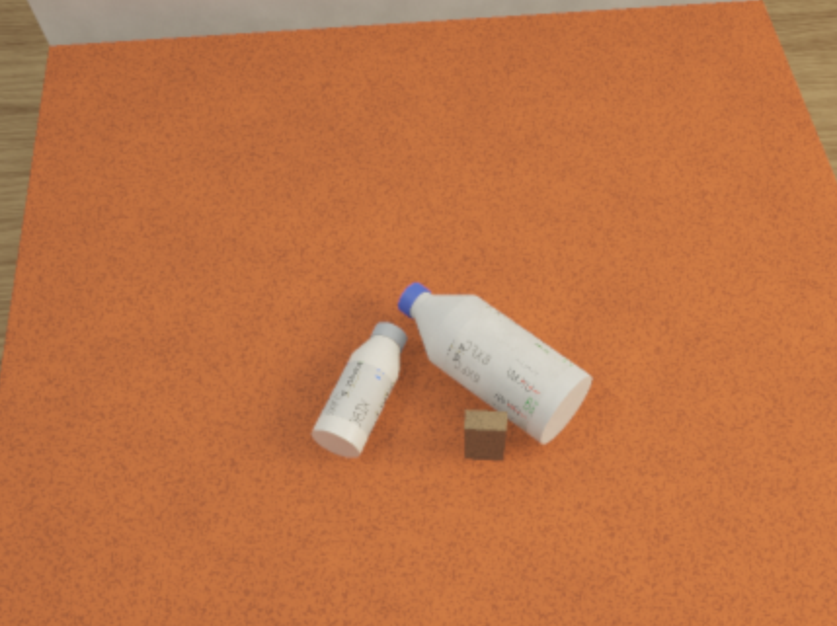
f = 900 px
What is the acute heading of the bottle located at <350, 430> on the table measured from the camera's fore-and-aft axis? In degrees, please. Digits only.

27

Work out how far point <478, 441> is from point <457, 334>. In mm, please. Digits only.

92

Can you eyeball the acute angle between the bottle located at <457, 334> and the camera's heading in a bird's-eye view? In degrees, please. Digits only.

44

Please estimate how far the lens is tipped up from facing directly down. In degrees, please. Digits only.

34

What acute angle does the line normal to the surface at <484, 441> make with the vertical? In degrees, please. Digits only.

90

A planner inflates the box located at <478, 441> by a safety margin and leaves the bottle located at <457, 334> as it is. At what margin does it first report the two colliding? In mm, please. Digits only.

9

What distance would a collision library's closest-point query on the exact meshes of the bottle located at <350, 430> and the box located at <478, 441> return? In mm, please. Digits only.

74

